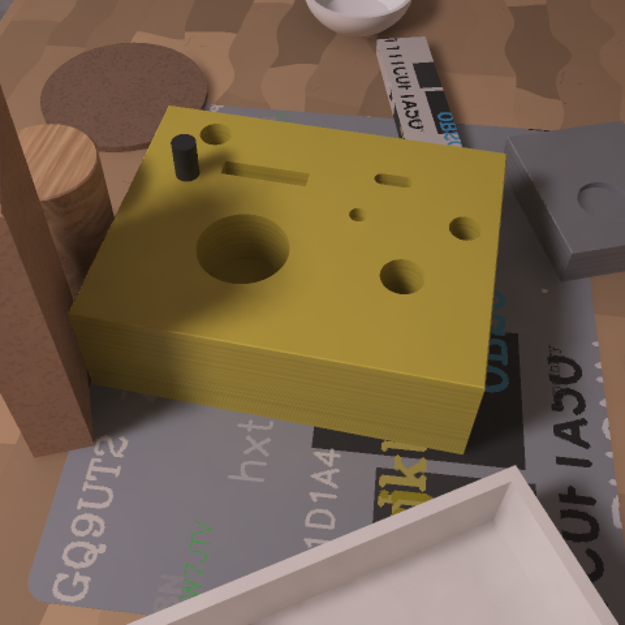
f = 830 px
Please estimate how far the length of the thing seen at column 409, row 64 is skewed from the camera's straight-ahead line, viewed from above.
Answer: approx. 8 degrees
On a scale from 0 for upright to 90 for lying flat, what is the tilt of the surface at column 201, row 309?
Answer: approx. 90 degrees
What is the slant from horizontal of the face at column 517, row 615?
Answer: approx. 0 degrees
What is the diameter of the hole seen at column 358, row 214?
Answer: approx. 0.8 cm
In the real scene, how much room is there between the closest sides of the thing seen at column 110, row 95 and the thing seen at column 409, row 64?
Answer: approx. 10.8 cm
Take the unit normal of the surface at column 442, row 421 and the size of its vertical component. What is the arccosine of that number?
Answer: approx. 90 degrees
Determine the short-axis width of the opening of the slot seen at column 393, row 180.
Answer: approx. 0.7 cm
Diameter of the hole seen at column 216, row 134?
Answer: approx. 1.5 cm
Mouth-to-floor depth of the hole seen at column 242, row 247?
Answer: approx. 3.0 cm
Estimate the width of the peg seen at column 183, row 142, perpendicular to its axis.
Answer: approx. 1.1 cm
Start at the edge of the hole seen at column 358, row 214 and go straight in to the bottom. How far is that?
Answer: approx. 0.6 cm
